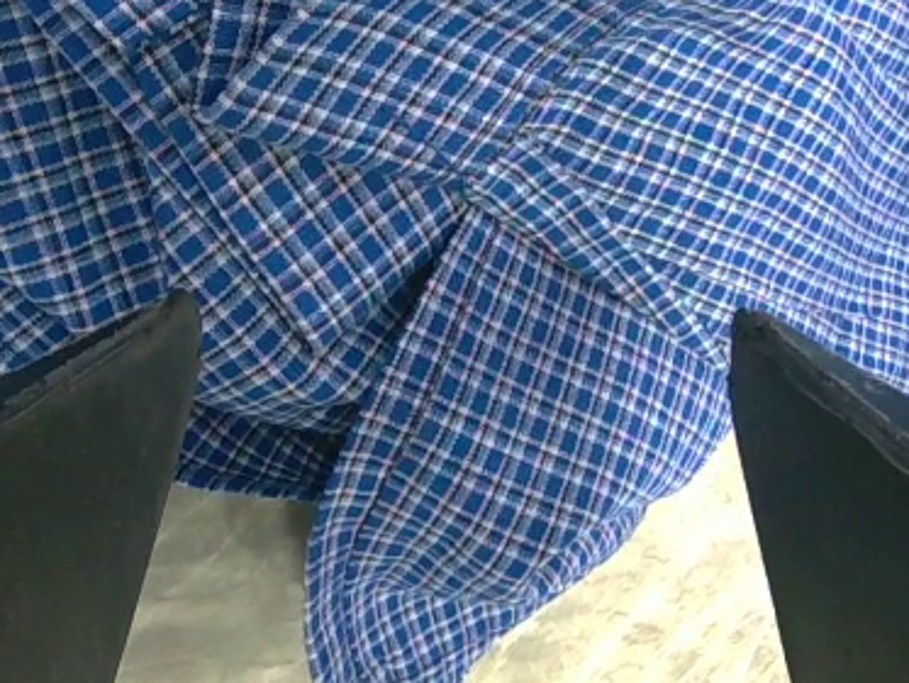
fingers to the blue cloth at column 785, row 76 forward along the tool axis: 60 mm
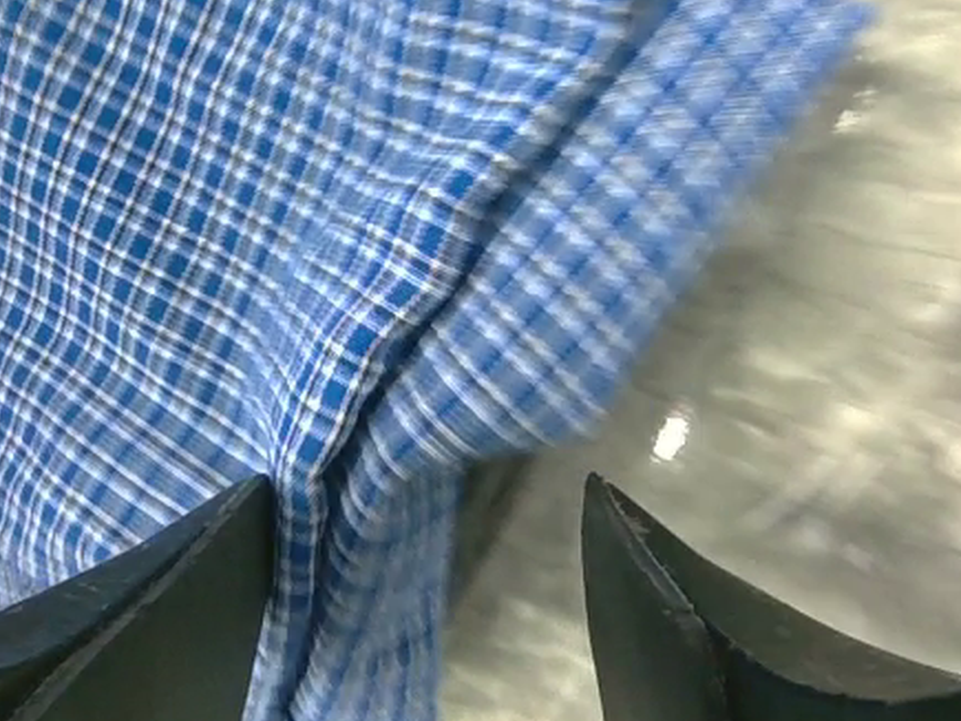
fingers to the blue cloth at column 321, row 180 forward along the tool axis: 42 mm
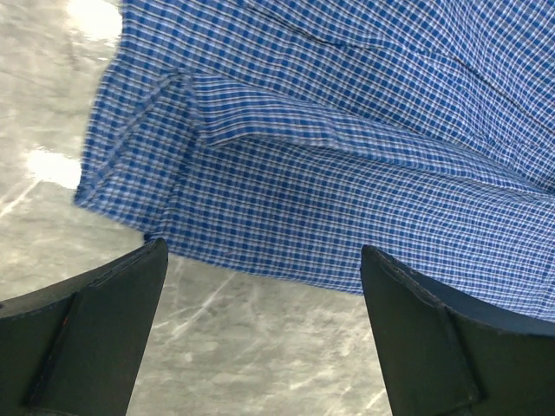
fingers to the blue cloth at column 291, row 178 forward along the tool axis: 75 mm
